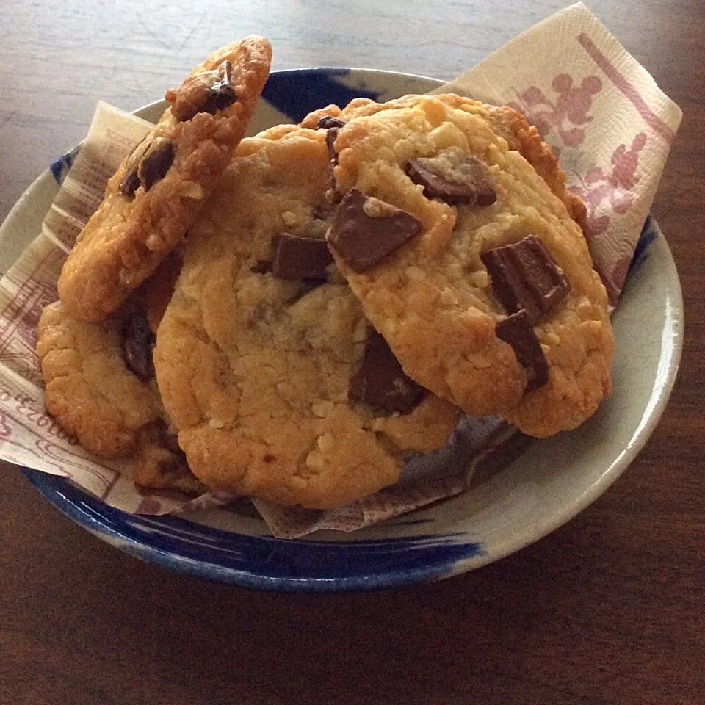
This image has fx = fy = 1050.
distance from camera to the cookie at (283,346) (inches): 9
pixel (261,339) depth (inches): 9
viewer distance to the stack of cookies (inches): 9
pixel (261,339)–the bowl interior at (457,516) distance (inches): 2
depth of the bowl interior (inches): 9
